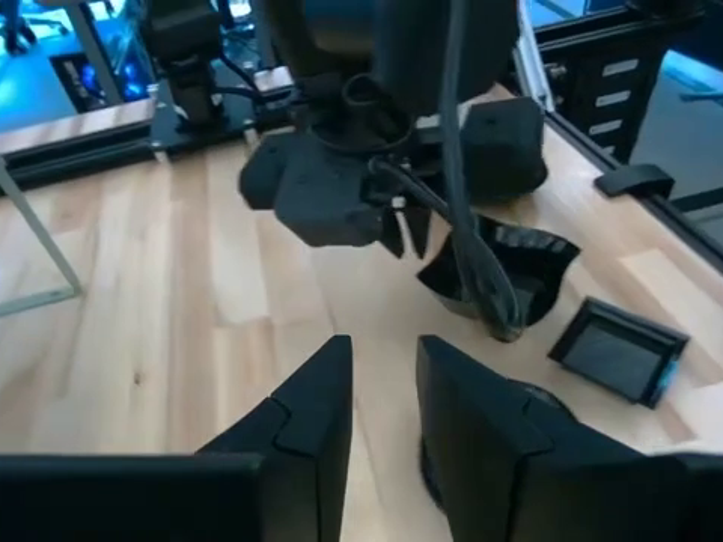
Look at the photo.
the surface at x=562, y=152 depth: 483 mm
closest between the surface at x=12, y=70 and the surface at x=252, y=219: the surface at x=252, y=219
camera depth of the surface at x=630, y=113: 685 mm
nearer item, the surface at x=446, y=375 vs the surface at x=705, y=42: the surface at x=446, y=375
